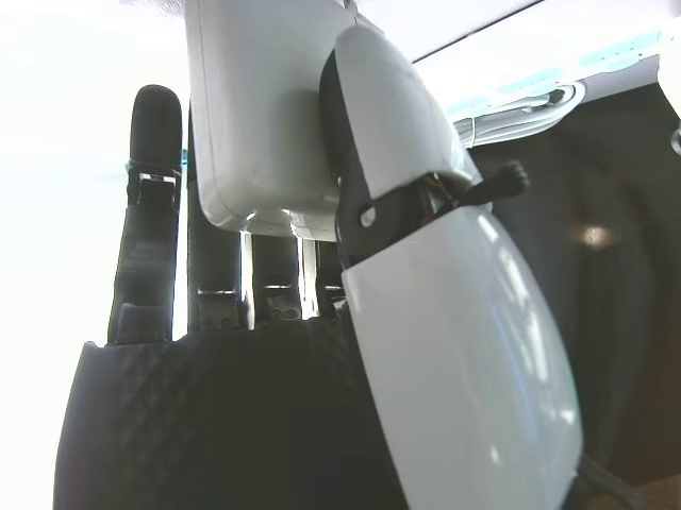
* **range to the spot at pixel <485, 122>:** 31.9 cm
